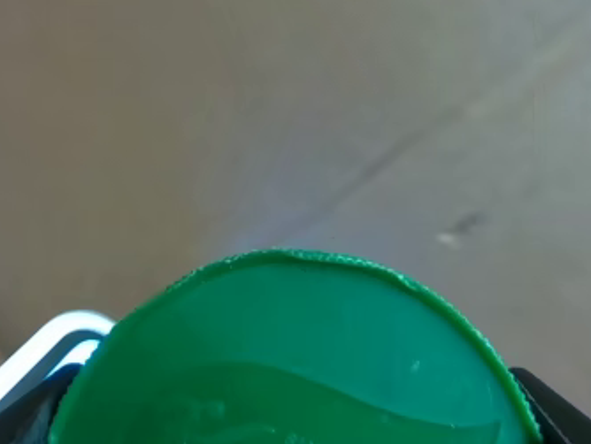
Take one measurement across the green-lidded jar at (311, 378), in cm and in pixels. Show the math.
Actual span ~ 5.6 cm
Opposite edges: (78, 378), (512, 378)
Apparent span = 512 - 78 = 434 px
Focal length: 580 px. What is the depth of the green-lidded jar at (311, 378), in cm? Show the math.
Distance = focal length * actual span / apparent span = 580 * 5.6 / 434 = 7.5 cm
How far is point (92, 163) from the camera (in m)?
0.287
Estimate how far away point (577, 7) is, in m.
0.236
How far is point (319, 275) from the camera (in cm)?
7.7
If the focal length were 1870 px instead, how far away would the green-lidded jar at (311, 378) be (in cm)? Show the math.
Distance = focal length * actual span / apparent span = 1870 * 5.6 / 434 = 24.1 cm
